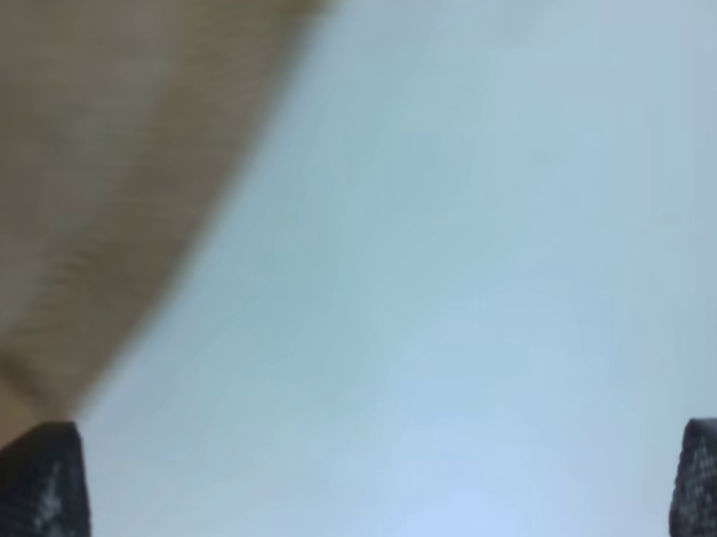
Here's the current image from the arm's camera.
[INFO] distance between the surface at (252, 171) and the surface at (431, 111) (mm): 57
[INFO] the surface at (334, 274) observed depth (mm): 239
[INFO] Euclidean distance the surface at (157, 472) to the surface at (452, 493) (mm): 93
[INFO] line length the surface at (437, 261) to the surface at (289, 365) (mm): 56
[INFO] distance from camera to the surface at (431, 111) (mm): 232
[INFO] lens-to-surface at (252, 171) distance (mm): 238
[INFO] viewer distance to the surface at (452, 493) (mm): 242
[INFO] camera-to-surface at (289, 365) distance (mm): 242
